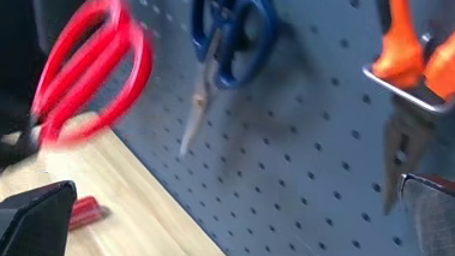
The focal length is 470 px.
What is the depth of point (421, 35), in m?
0.226
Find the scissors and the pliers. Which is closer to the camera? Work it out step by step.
Scissors: pixel (70, 82), depth ~ 26.3 cm
Pliers: pixel (443, 78), depth ~ 20.2 cm
Compare the depths: 20.2 < 26.3
Answer: pliers
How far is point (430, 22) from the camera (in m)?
0.222
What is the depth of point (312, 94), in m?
0.296
